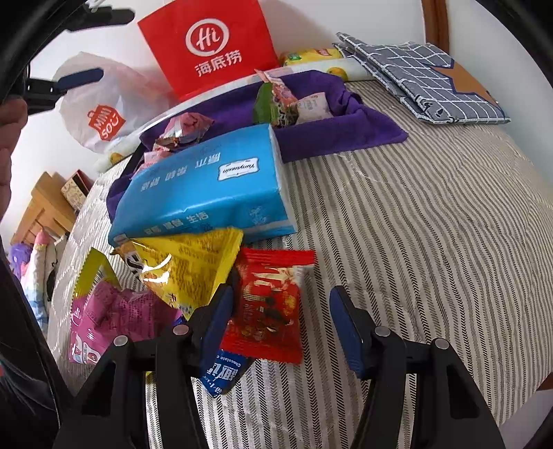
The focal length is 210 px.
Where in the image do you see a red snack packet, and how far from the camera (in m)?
(270,304), 0.112 m

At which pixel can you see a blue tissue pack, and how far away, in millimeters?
(204,190), 128 millimeters

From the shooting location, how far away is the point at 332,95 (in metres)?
0.219

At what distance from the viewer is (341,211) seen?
164 millimetres

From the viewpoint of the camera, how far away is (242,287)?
0.378 ft

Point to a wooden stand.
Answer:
(41, 207)

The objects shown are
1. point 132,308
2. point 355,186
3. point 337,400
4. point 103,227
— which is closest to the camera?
point 337,400

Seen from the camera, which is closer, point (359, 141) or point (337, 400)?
point (337, 400)

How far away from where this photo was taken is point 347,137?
0.190 metres

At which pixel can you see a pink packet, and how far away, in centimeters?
[114, 318], 10.6 centimeters

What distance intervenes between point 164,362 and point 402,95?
36.6 centimetres

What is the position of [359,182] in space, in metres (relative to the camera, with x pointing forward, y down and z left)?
(0.176, -0.047, -0.070)

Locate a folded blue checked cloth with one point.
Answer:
(422, 76)

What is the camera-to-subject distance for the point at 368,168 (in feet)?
0.600

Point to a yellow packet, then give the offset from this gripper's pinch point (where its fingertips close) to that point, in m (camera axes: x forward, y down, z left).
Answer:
(187, 266), offset (-0.014, -0.018, 0.056)

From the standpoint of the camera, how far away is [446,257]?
0.399 ft

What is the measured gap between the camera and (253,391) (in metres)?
0.108

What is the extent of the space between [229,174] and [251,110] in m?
0.233

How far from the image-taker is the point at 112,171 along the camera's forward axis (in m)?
0.365

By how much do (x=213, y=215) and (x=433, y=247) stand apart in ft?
0.515

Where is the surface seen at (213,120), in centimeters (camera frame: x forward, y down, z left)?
(28.8, -18.0, 10.5)

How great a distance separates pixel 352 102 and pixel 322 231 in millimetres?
151

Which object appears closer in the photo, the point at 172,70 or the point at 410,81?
the point at 410,81
